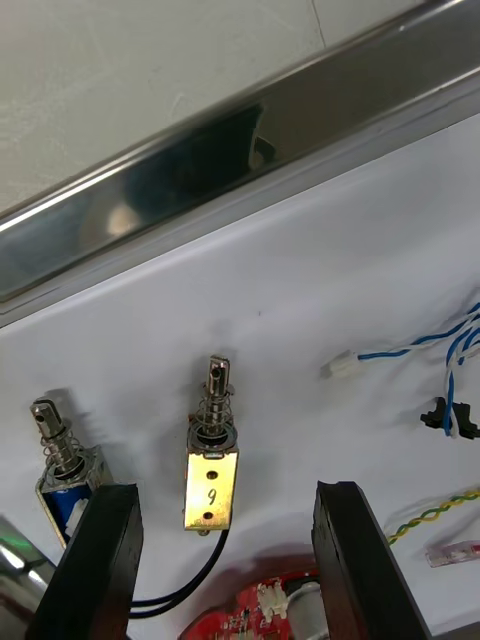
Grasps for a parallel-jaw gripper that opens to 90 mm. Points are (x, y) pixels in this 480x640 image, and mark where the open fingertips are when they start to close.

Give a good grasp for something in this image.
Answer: [[144, 437], [272, 433]]

